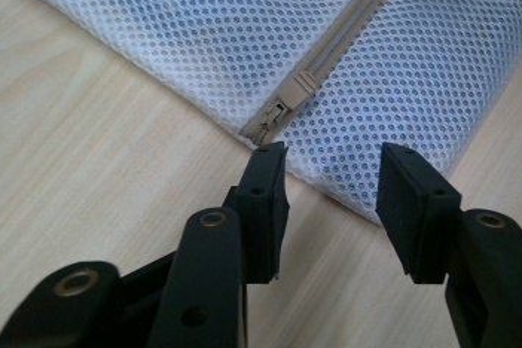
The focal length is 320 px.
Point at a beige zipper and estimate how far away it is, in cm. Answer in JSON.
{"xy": [301, 84], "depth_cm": 14.7}
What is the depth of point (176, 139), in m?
0.149
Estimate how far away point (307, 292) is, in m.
0.137
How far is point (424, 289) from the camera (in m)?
0.141
